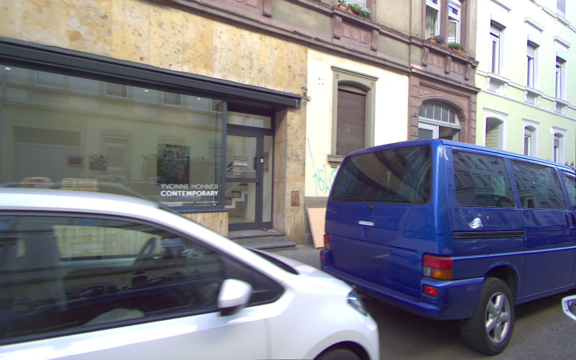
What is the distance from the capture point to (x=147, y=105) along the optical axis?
380 inches

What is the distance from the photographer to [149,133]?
9.70m

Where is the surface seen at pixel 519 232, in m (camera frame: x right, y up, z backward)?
(2.32, -0.49, -2.99)

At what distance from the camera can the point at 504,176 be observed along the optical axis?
9.97 ft

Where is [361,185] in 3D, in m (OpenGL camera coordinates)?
(0.80, -0.04, -3.31)

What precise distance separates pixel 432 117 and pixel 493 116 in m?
2.09

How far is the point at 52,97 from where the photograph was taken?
8.43m

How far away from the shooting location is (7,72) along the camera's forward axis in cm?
452

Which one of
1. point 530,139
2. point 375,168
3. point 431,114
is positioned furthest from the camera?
point 530,139

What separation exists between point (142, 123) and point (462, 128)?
34.3 feet

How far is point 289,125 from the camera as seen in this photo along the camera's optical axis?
6.33 metres

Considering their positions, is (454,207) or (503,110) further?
(503,110)

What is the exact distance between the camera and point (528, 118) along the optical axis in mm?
11903

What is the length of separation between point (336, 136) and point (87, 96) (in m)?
7.51

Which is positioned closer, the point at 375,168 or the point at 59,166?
the point at 375,168

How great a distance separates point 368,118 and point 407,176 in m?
5.03

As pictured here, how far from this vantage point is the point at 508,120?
11.2 metres

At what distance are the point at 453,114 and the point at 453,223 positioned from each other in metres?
8.64

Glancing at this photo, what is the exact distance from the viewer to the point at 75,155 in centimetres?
871

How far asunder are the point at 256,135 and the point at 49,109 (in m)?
6.39

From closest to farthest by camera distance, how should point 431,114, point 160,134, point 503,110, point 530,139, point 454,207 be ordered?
point 454,207 < point 431,114 < point 160,134 < point 503,110 < point 530,139

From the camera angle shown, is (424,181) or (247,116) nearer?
(424,181)

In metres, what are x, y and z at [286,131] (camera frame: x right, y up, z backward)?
(-0.07, 1.03, -6.29)
